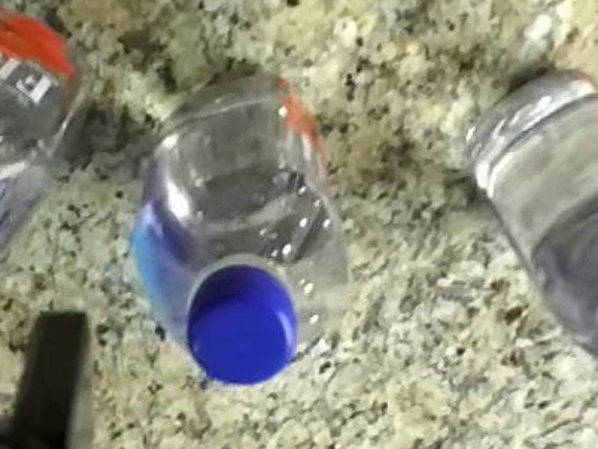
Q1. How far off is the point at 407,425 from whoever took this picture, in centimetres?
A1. 51.5

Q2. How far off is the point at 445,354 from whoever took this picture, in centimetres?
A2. 50.3

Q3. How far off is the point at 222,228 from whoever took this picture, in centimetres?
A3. 32.3

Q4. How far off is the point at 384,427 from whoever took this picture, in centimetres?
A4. 51.5

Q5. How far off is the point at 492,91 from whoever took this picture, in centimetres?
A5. 46.0

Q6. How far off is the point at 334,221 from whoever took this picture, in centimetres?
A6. 34.3

